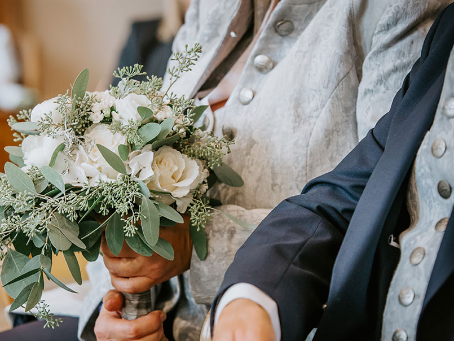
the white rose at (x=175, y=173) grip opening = 6.3 centimeters.
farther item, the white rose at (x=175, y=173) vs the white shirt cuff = The white rose.
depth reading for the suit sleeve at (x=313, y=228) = 94.6 centimeters.
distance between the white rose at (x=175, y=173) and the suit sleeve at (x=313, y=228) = 18.1 centimeters.
